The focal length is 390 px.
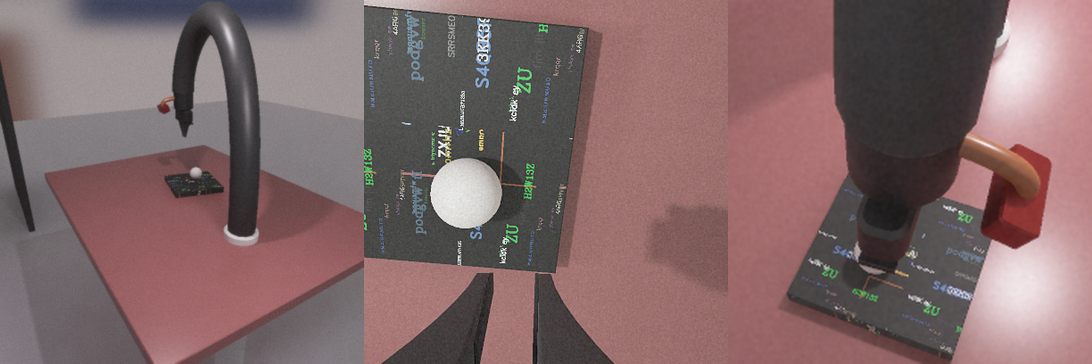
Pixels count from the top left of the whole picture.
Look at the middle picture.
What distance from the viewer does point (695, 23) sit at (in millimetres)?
239

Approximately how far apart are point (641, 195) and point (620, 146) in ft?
0.135

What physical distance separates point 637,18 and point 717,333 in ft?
0.874

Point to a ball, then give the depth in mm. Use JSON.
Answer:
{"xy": [466, 193], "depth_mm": 215}

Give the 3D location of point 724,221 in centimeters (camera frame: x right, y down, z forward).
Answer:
(13.4, 3.0, 29.4)

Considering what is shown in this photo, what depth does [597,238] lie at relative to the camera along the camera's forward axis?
298mm

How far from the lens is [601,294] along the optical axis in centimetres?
31.8

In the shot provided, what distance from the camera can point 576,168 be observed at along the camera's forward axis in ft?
0.904

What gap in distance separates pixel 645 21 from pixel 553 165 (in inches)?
4.14

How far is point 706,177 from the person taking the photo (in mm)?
279

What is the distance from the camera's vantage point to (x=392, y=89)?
0.232 metres

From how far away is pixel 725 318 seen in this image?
330 mm

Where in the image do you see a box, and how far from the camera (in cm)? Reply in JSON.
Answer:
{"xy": [440, 114], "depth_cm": 23.8}

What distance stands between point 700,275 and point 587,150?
14.1 cm

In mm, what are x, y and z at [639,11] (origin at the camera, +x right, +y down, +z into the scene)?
(57, -104, 236)

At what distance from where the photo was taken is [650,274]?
1.021ft
